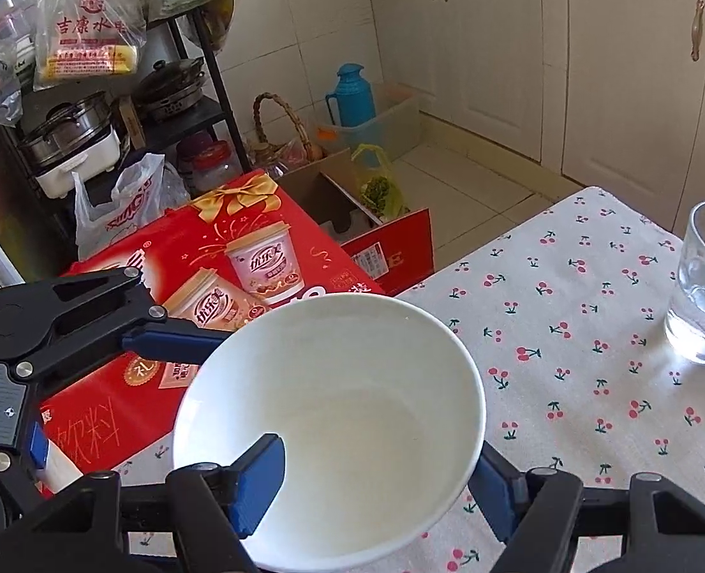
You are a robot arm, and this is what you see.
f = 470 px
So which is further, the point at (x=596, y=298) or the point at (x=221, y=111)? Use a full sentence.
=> Of the point at (x=596, y=298) and the point at (x=221, y=111), the more remote from the camera is the point at (x=221, y=111).
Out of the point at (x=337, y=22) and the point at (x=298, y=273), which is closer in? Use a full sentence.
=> Weighing the point at (x=337, y=22) against the point at (x=298, y=273) for camera distance, the nearer is the point at (x=298, y=273).
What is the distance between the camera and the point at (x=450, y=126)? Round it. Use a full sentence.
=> The image puts the point at (x=450, y=126) at a depth of 157 centimetres.
